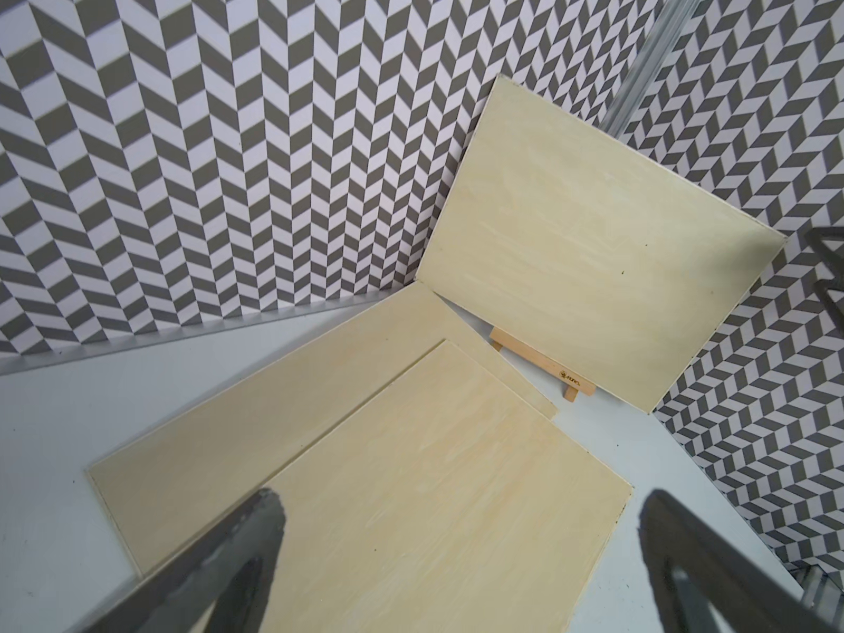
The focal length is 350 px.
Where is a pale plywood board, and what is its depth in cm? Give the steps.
Position in the image: (584, 249)
Endpoints: (456, 177), (717, 325)
Apparent size = √((717 - 456)² + (325 - 177)²) = 300 px
Physical size ≈ 44.2 cm
Depth = focal length · physical size / apparent size = 350 · 44.2 / 300 = 51.6 cm
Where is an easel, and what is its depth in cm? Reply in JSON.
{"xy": [577, 383], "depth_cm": 61.2}
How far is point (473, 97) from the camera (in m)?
0.501
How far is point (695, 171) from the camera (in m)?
0.587
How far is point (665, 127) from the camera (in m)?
0.613
